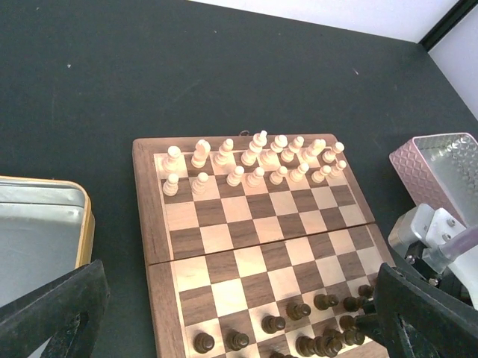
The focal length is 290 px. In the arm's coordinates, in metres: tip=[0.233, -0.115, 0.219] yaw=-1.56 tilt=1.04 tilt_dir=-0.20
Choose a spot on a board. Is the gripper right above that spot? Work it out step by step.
Board: at (181, 224)
Spot straight below the gripper: (168, 329)
Gap right in the picture ≈ -0.001 m
Gap up in the picture ≈ 0.097 m
Picture right, in the arm's axes = (cos(yaw), sin(yaw)) = (cos(-1.56), sin(-1.56)) = (0.011, -1.000)
Picture up, in the arm's axes = (-sin(yaw), cos(yaw)) = (1.000, 0.011)
Move = gap right × picture right + gap up × picture up = -0.001 × (0.011, -1.000) + 0.097 × (1.000, 0.011) = (0.097, 0.002) m
Goal = tip + move = (0.233, -0.115) + (0.097, 0.002) = (0.330, -0.113) m
Length of the move = √(0.097² + 0.002²) = 0.097 m
Lined up (within 0.02 m)? 0.097 ≥ 0.02, so no
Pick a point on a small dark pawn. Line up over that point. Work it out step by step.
Small dark pawn: at (323, 301)
Spot straight below the gripper: (168, 329)
Gap right in the picture ≈ 0.149 m
Gap up in the picture ≈ 0.031 m
Picture right, in the arm's axes = (cos(yaw), sin(yaw)) = (cos(-1.56), sin(-1.56)) = (0.011, -1.000)
Picture up, in the arm's axes = (-sin(yaw), cos(yaw)) = (1.000, 0.011)
Move = gap right × picture right + gap up × picture up = 0.149 × (0.011, -1.000) + 0.031 × (1.000, 0.011) = (0.033, -0.149) m
Goal = tip + move = (0.233, -0.115) + (0.033, -0.149) = (0.266, -0.264) m
Length of the move = √(0.033² + (-0.149)²) = 0.153 m
Already lined up (within 0.02 m)? 0.153 ≥ 0.02, so no
